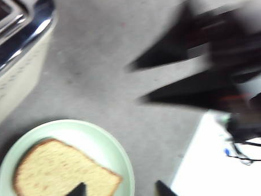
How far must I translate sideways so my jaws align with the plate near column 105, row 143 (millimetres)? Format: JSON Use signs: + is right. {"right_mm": -28}
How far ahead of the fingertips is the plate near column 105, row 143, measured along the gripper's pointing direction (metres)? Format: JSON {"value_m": 0.307}
